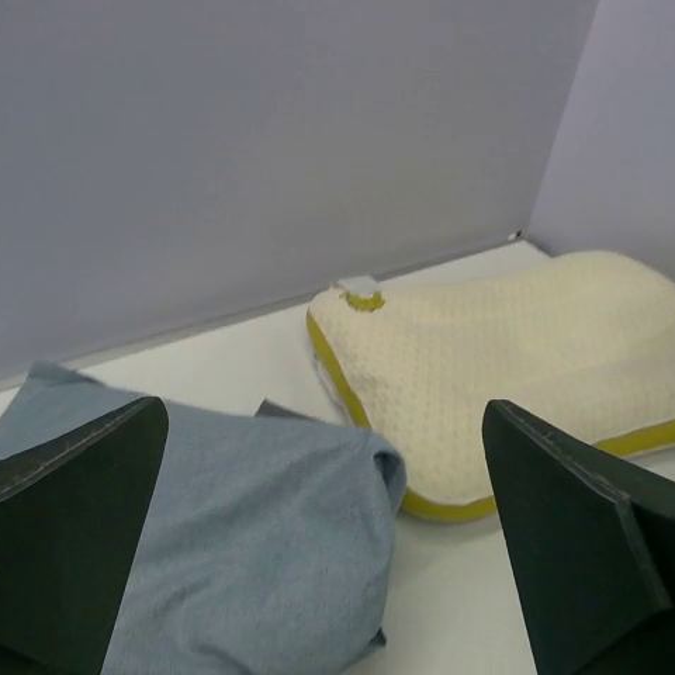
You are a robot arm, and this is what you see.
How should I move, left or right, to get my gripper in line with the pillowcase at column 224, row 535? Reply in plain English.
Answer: Relative to my fingers, the pillowcase at column 224, row 535 is on my left.
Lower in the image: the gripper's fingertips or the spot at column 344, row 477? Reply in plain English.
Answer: In the image, the spot at column 344, row 477 appears lower than the gripper's fingertips.
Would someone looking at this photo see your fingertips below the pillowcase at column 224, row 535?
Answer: No.
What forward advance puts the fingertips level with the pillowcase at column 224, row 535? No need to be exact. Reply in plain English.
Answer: For the fingertips to be even with the pillowcase at column 224, row 535, the arm must advance 9 centimetres.
